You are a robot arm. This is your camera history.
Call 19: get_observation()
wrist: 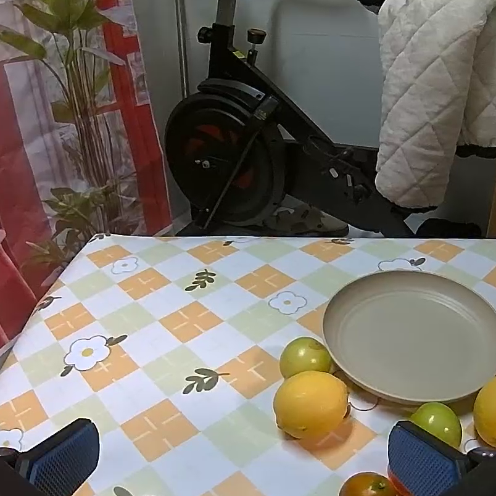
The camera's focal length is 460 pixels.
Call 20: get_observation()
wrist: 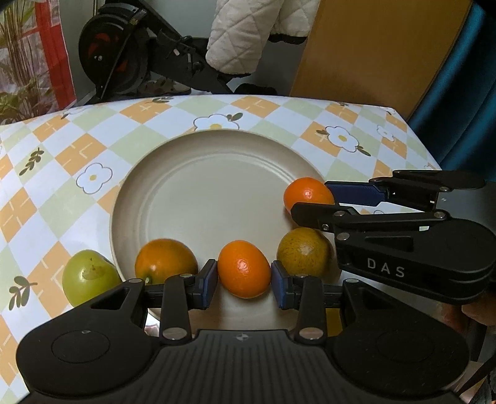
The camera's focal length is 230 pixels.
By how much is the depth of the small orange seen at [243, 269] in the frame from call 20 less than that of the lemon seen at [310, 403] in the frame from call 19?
9 inches
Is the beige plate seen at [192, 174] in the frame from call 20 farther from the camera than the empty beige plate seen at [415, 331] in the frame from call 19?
no
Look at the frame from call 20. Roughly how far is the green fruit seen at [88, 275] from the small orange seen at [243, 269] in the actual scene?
4 inches
